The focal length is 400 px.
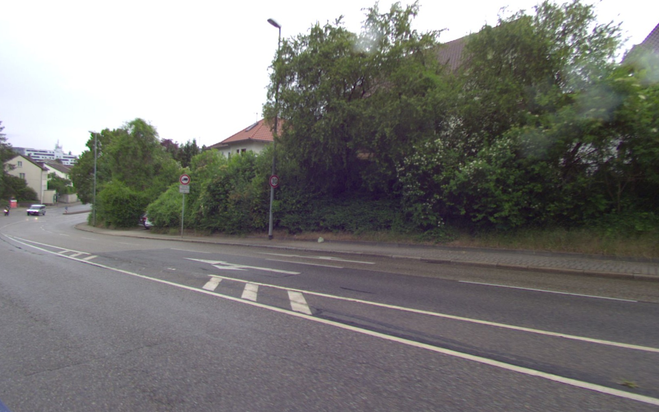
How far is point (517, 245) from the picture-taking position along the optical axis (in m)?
13.0

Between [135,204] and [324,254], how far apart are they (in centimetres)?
2749

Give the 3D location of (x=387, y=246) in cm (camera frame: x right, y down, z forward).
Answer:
(218, 149, 1564)

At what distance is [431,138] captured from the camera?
1436cm

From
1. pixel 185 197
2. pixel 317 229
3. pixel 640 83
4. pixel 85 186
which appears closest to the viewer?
pixel 640 83

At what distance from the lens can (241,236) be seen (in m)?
21.5

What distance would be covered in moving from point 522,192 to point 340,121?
655cm

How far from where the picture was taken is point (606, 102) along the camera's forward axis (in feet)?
35.3

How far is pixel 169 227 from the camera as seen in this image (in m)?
27.5

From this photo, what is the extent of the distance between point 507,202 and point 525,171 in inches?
43.0

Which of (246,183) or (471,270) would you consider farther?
(246,183)

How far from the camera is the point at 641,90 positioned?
9964 millimetres

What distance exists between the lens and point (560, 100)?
12.5 meters

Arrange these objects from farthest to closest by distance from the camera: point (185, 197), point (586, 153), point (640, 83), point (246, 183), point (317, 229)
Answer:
point (185, 197) > point (246, 183) > point (317, 229) > point (586, 153) > point (640, 83)

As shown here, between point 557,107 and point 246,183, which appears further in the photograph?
point 246,183

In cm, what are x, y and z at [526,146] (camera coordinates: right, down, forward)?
(618, -180, 1302)

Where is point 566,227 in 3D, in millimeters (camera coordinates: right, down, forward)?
(7317, 646, 12945)

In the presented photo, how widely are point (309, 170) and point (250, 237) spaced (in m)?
5.32

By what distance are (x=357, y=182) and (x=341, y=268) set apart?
9047mm

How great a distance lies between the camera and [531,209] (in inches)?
561

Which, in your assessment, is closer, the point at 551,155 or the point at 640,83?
the point at 640,83

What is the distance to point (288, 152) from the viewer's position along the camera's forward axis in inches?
651

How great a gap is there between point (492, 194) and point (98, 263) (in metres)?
12.1
